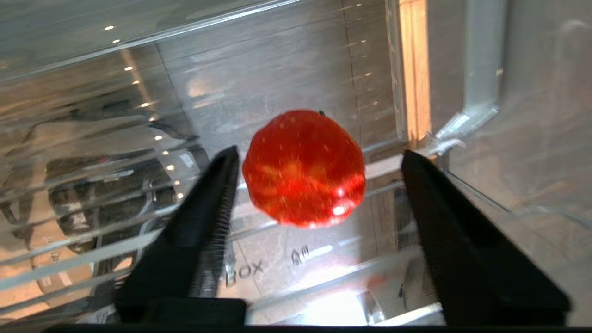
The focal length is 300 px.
Report the depth value at the point at 535,114. Use centimeters. Round it. Don't use digits. -> eighteen centimetres
Report the depth value at the point at 539,107. Use centimeters. Round it. Don't use digits. -> eighteen centimetres
